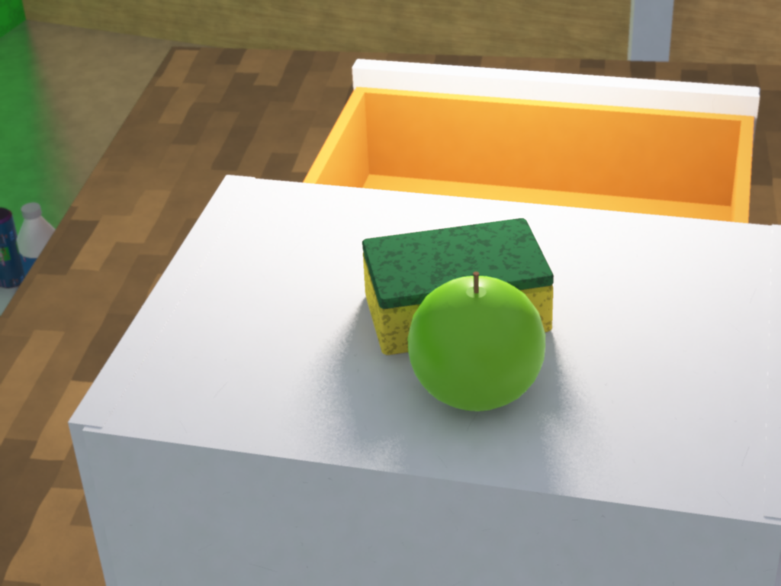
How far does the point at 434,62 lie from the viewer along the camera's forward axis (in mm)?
2153

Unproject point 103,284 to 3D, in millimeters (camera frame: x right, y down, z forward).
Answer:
(-354, -11, 1695)

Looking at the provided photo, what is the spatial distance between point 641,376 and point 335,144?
1.105 feet

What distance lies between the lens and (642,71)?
2.099 metres

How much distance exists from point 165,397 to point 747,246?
0.319m

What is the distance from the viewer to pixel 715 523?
0.580 m

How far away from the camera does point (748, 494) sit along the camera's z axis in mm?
588

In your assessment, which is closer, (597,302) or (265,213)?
(597,302)

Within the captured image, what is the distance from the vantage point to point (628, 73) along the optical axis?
2.095 meters

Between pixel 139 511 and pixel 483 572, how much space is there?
168mm

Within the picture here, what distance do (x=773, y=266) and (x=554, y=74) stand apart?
0.930ft

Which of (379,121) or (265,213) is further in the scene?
(379,121)

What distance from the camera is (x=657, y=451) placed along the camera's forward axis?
2.008ft

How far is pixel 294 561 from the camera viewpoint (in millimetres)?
657

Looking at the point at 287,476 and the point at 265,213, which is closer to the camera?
the point at 287,476

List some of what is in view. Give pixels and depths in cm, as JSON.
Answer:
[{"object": "sponge", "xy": [446, 260], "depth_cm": 67.9}]

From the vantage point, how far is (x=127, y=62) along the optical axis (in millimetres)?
4339

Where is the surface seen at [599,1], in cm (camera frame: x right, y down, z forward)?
(58.1, -81.0, 382.3)
